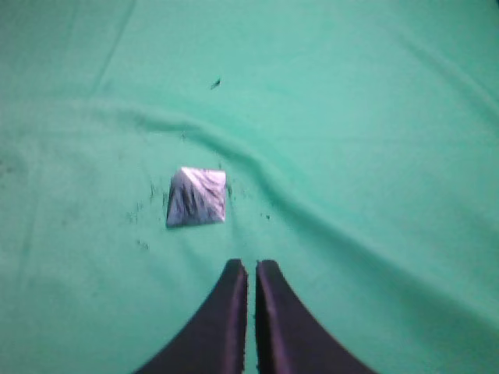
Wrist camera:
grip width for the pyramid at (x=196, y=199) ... 2in.
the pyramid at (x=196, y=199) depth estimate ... 15in.
